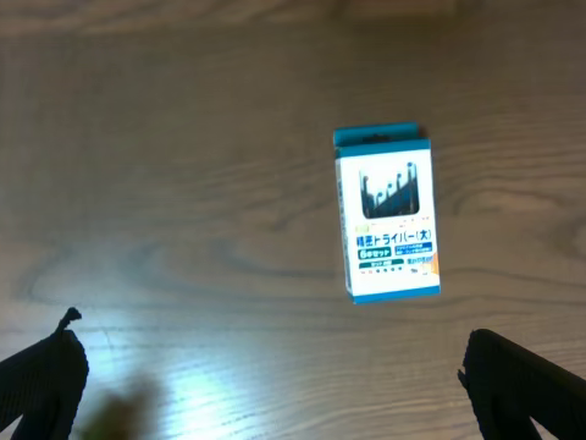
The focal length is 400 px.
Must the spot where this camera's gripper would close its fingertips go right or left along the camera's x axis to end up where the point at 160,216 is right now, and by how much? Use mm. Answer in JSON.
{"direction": "left", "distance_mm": 109}

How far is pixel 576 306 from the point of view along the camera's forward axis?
383mm

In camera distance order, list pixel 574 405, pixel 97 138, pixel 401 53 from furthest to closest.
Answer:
1. pixel 401 53
2. pixel 97 138
3. pixel 574 405

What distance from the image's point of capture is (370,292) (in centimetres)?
33.8

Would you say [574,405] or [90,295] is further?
[90,295]

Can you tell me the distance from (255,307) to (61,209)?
0.187 m

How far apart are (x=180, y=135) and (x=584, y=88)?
364 millimetres

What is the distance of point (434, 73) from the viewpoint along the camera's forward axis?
35.3 cm

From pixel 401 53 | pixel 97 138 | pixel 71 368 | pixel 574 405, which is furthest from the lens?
pixel 401 53

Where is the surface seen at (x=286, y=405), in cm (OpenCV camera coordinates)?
(-0.6, 16.8, 35.9)

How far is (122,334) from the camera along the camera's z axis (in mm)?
338

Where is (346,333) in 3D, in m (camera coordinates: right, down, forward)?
(0.047, 0.102, 0.360)

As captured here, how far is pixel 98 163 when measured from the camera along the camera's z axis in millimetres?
327

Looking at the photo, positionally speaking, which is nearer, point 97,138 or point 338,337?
point 97,138

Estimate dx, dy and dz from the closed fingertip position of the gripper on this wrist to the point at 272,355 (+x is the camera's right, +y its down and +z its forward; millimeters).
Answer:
(-13, 86, 260)

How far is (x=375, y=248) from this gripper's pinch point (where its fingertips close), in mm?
252

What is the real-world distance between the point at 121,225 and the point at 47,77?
138 millimetres

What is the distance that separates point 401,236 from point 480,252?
8.8 centimetres

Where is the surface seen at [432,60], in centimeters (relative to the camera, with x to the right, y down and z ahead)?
(12.2, -14.0, 35.2)

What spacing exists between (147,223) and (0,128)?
14.4 cm

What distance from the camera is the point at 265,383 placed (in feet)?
1.166

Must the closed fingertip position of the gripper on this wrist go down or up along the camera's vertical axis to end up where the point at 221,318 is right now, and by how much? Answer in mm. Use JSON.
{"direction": "down", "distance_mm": 52}

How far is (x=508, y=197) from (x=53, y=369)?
1.253 ft

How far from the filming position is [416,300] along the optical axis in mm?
366

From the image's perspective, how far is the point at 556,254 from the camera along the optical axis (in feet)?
1.238

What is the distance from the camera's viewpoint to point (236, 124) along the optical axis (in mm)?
337
